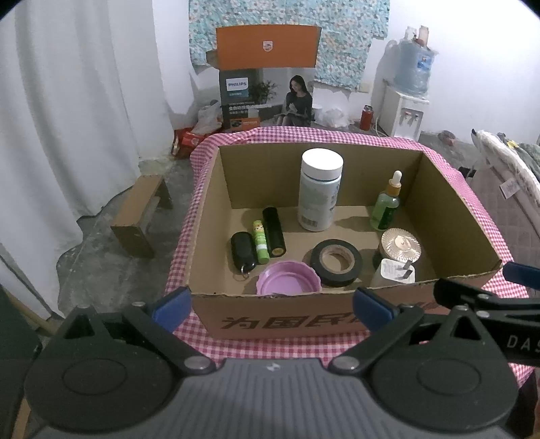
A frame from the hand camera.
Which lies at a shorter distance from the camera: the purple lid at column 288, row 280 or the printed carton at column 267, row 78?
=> The purple lid
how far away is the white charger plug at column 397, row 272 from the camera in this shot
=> 268 millimetres
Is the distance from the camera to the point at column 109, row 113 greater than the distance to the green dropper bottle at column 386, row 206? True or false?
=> True
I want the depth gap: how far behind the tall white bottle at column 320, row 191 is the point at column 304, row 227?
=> 57 millimetres
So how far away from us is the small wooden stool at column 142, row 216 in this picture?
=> 894 millimetres
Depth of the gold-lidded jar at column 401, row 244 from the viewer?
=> 295 millimetres
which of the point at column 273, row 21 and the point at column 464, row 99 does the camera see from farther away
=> The point at column 464, row 99
